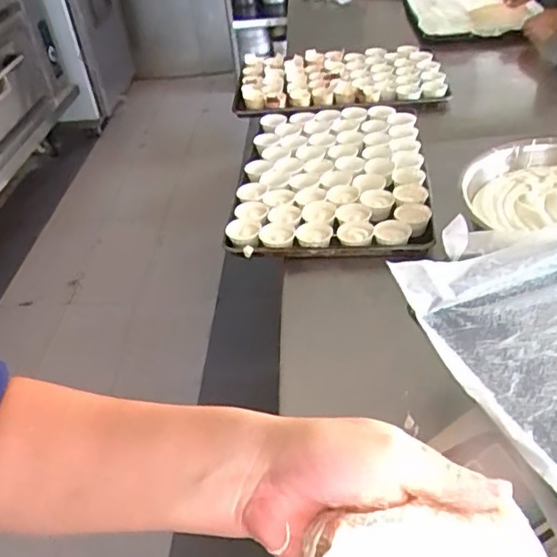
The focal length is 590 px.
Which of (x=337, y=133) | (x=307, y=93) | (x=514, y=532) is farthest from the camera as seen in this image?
(x=307, y=93)

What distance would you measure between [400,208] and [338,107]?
0.483m

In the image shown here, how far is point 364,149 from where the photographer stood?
1329 mm

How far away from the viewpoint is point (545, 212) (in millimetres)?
1030

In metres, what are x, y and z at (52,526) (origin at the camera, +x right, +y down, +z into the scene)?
(-0.141, 0.155, 0.367)

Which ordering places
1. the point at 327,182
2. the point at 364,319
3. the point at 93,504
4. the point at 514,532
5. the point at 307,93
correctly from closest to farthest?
the point at 514,532 < the point at 93,504 < the point at 364,319 < the point at 327,182 < the point at 307,93

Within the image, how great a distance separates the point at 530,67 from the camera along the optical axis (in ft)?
6.448

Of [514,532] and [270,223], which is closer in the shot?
[514,532]

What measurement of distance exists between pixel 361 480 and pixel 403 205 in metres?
0.920

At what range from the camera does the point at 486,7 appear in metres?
2.156

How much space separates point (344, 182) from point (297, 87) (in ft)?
1.641

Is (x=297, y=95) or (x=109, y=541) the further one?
(x=297, y=95)

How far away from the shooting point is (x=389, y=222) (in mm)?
1117

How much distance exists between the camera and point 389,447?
0.309 metres

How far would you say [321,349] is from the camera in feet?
3.710

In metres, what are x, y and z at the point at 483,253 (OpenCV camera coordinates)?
(0.274, -0.033, 0.784)

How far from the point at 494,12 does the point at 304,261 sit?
147.7cm

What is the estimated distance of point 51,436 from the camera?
1.197 ft

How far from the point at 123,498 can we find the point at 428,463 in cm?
17.7

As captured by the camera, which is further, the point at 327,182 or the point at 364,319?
the point at 327,182

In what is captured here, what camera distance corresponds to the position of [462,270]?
2.428 ft

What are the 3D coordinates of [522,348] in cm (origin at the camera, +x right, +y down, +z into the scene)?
(28.2, 8.1, 67.6)

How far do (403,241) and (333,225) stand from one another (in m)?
0.139
